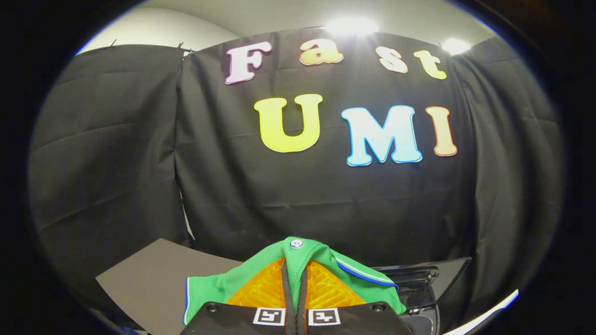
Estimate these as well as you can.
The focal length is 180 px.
Looking at this photo, what's the depth of the surface at (319, 91), in centimetres? Digits only. 85.9
In this picture, how far from the camera is the surface at (191, 177), in centimetres? Digits only. 85.8
If I'm looking through this camera, how far away is the surface at (440, 166), in centimetres? Digits only. 73.6
What's the range from the camera to the surface at (397, 197), in centimetres? Digits only. 78.2
